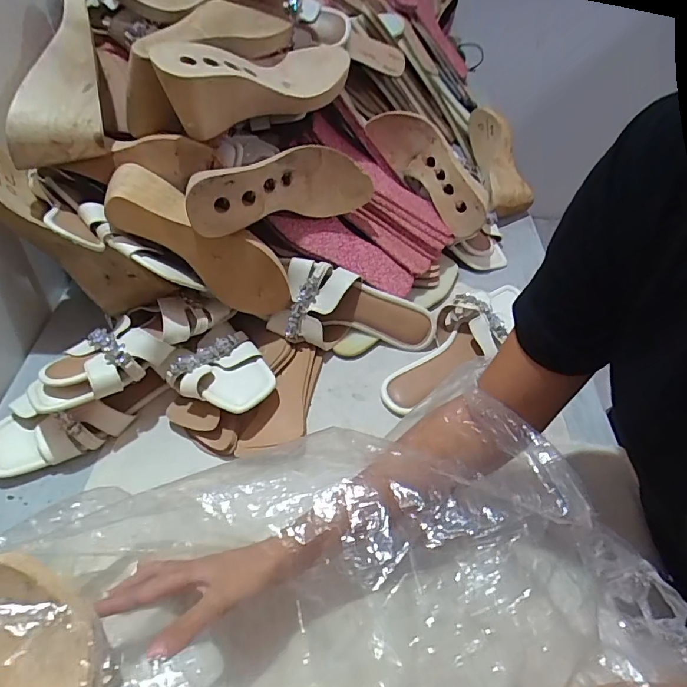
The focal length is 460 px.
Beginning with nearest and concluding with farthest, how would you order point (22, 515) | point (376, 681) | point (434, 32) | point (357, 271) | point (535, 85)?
point (376, 681) < point (22, 515) < point (357, 271) < point (434, 32) < point (535, 85)

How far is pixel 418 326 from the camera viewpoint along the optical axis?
1.883ft

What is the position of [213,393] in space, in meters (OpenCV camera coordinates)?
(-0.137, 0.053, 0.490)

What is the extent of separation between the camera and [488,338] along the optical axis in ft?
1.809

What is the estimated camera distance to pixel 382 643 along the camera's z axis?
14.94 inches

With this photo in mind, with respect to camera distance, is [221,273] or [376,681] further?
[221,273]

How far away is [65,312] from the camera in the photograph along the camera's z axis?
62.2 centimetres

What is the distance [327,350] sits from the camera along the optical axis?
56.6 cm

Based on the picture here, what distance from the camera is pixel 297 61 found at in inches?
20.78

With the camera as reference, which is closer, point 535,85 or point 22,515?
point 22,515

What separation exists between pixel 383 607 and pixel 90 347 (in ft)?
1.250

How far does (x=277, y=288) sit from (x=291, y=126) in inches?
9.73

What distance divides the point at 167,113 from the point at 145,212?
13.5cm

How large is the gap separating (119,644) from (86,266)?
36.1cm

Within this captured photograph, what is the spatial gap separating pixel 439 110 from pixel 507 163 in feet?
0.508

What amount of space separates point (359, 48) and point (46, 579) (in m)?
0.713

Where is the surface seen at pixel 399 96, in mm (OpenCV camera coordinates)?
(82, -365, 687)

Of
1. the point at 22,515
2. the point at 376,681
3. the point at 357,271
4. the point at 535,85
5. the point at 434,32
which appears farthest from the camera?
the point at 535,85

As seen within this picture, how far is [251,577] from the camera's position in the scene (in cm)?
34.2

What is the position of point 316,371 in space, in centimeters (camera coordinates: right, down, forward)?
(-3.3, 3.3, 55.5)

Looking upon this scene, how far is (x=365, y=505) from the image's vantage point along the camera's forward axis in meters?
0.286

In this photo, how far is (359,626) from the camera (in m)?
0.387

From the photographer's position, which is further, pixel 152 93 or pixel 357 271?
pixel 357 271
